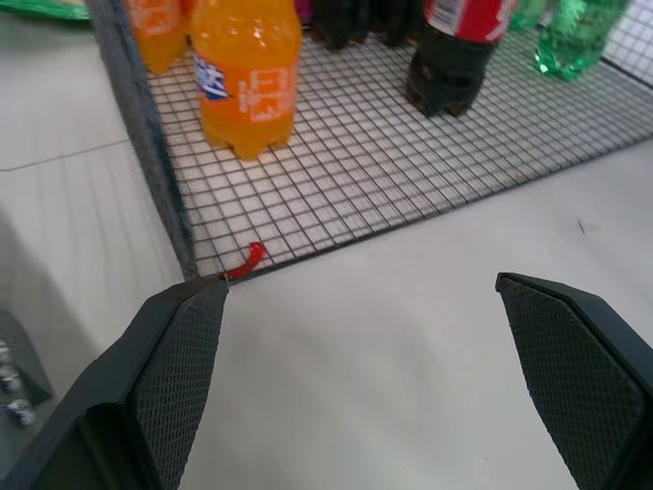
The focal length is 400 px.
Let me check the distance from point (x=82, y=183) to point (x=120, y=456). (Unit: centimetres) 21.5 centimetres
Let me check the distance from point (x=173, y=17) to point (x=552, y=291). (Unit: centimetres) 31.3 centimetres
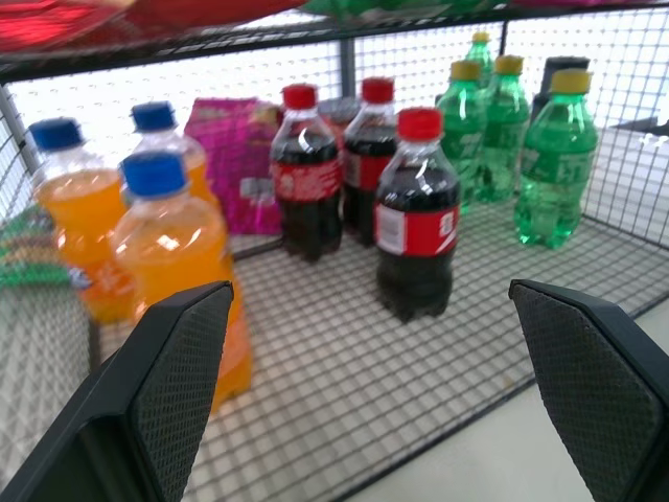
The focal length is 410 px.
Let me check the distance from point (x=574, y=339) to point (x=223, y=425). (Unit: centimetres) 22.5 centimetres
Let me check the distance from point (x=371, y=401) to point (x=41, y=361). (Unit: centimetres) 24.5 centimetres
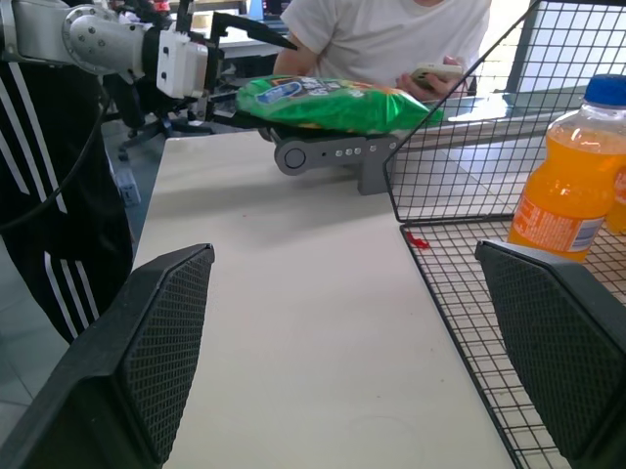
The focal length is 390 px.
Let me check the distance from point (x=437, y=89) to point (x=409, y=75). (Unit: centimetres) 6.6 centimetres
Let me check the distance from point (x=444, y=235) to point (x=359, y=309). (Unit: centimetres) 13.4 centimetres
